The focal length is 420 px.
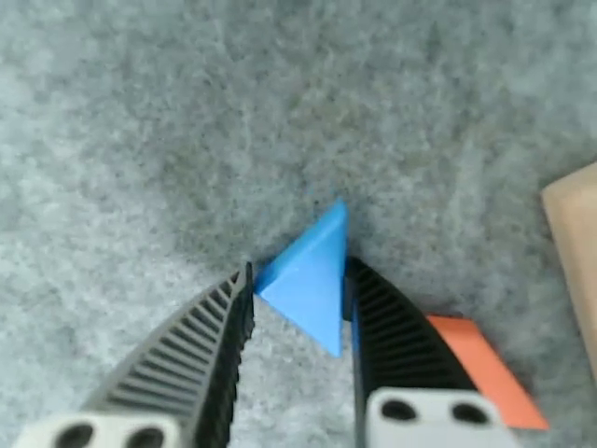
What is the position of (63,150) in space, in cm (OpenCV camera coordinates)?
(-5.8, -1.8, 10.5)

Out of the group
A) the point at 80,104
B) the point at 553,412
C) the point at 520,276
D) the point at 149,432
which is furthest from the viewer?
the point at 553,412

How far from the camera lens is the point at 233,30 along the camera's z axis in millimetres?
95

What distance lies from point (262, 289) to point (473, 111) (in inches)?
2.73

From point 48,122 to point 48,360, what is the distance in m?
0.07

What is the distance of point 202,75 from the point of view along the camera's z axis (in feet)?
0.32

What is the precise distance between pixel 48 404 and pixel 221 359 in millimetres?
86

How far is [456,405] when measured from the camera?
7.4cm

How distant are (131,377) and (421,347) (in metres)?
0.06

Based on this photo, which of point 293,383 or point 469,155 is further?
point 293,383

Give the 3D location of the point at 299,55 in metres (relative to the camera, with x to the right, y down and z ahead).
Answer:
(0.000, -0.039, 0.097)

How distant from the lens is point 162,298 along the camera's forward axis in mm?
122

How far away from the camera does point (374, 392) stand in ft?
0.27

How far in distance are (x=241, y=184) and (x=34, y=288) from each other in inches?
2.68

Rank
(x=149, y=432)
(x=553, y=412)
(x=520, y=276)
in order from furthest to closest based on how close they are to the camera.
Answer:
1. (x=553, y=412)
2. (x=520, y=276)
3. (x=149, y=432)

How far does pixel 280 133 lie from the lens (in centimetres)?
10.4

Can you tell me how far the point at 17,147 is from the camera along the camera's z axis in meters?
0.10

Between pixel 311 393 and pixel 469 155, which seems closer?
pixel 469 155

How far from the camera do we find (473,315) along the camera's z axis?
127 millimetres

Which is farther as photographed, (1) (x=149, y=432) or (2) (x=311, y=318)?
(2) (x=311, y=318)

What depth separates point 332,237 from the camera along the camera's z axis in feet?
0.35

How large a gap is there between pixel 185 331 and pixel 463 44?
3.58 inches

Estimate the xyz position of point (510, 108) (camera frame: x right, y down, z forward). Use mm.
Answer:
(52, -28, 103)
